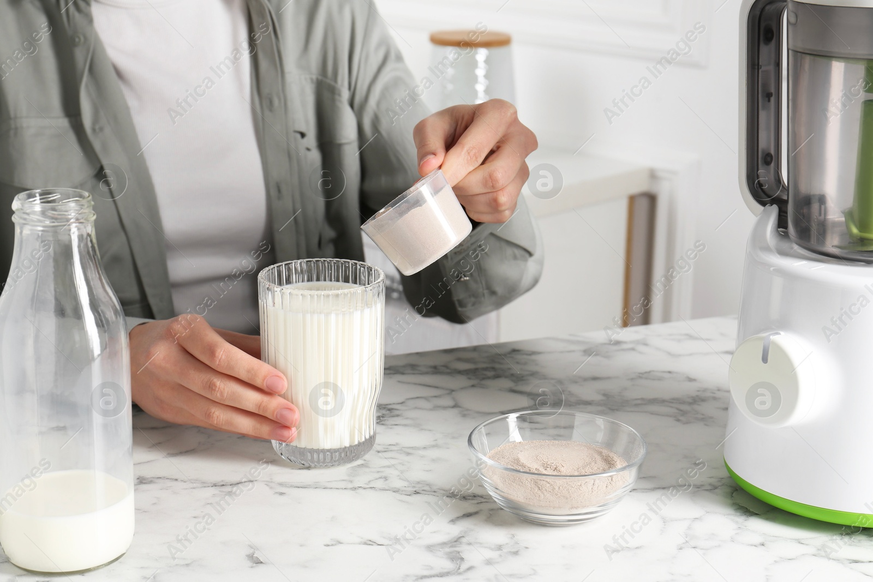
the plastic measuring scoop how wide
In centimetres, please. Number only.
5.6

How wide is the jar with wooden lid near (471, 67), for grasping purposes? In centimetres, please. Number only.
10.0

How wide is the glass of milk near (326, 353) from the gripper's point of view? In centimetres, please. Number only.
7.3

